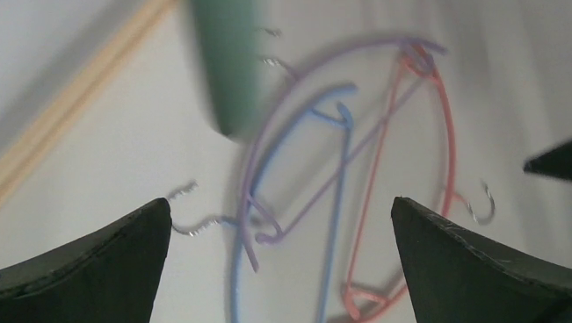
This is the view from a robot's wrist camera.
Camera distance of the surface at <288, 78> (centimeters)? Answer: Depth: 48.4 centimeters.
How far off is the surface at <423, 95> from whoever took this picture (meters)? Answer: Depth: 0.542 meters.
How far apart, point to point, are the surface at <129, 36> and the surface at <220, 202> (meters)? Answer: Roughly 0.205 meters.
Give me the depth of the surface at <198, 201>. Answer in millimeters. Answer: It's roughly 413 millimeters from the lens.
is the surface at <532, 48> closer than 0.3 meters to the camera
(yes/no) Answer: No.
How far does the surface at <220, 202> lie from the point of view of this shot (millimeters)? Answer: Roughly 421 millimeters from the viewpoint.
